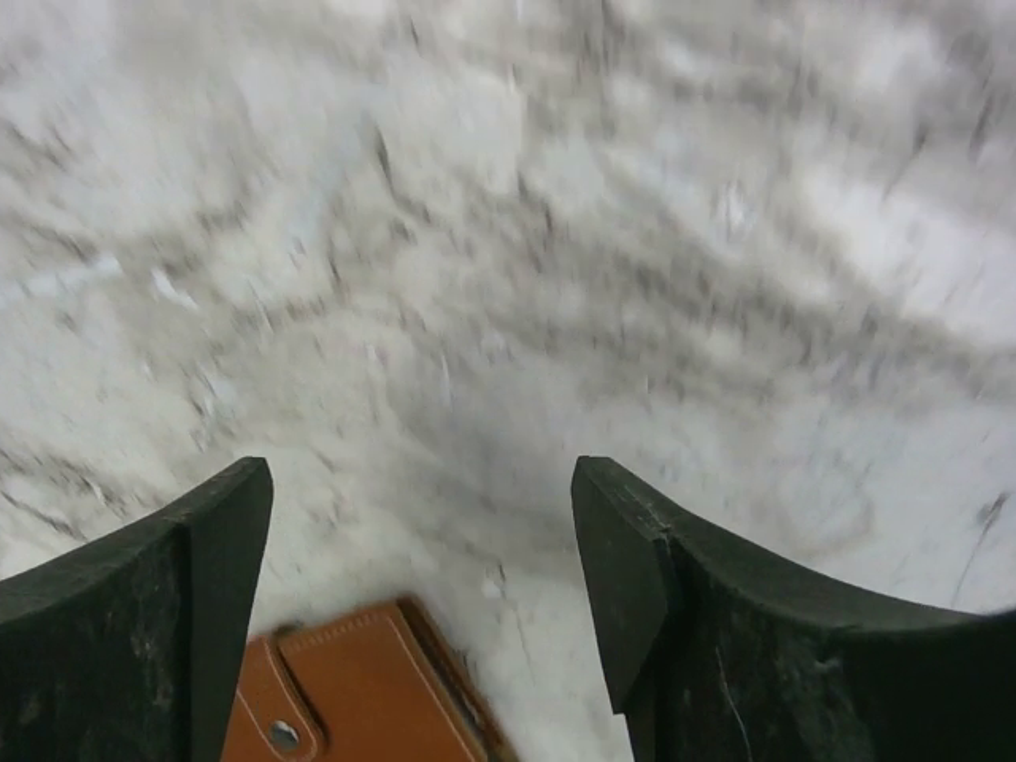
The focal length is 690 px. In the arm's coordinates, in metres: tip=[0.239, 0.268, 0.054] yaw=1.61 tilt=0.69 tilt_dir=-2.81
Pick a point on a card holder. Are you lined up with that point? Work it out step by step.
Card holder: at (357, 694)
Spot straight below the gripper: (466, 414)
Gap right in the picture ≈ -0.030 m
Gap up in the picture ≈ -0.083 m
Picture right, in the arm's axes = (cos(yaw), sin(yaw)) = (cos(1.61), sin(1.61)) = (-0.039, 0.999)
Picture up, in the arm's axes = (-sin(yaw), cos(yaw)) = (-0.999, -0.039)
Move = gap right × picture right + gap up × picture up = -0.030 × (-0.039, 0.999) + (-0.083) × (-0.999, -0.039) = (0.084, -0.027) m
Target = tip + move = (0.239, 0.268) + (0.084, -0.027) = (0.323, 0.241) m
Distance to move = √(0.084² + (-0.027)²) = 0.088 m
Lined up (within 0.02 m)? 0.088 ≥ 0.02, so no
